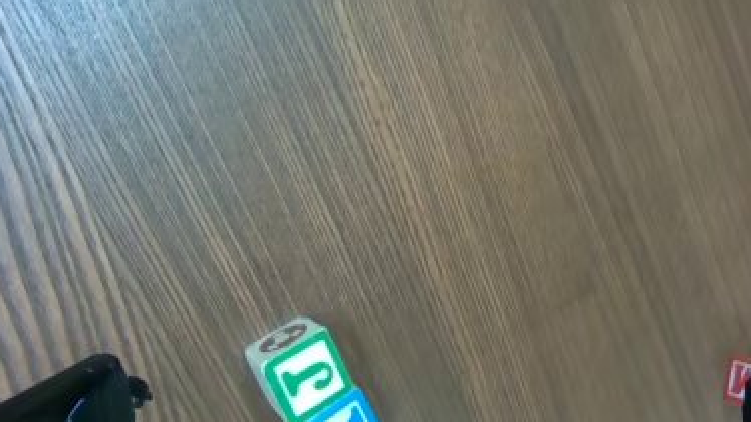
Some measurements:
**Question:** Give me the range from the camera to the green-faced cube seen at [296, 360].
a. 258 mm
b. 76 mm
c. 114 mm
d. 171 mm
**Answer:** a.

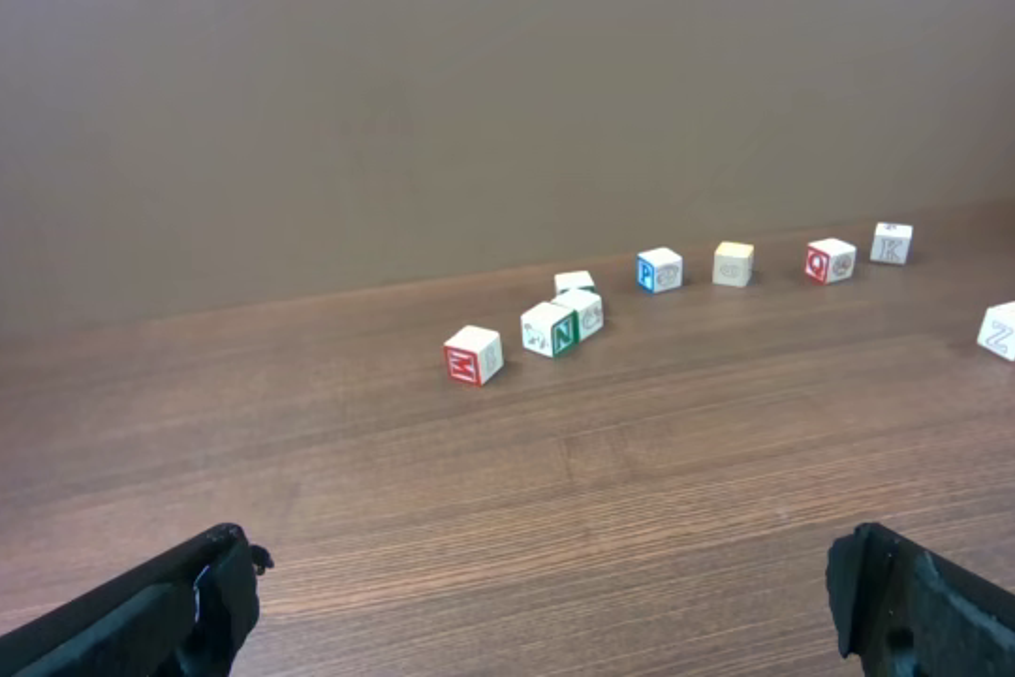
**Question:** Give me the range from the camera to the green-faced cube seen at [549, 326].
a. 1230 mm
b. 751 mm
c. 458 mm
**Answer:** c.

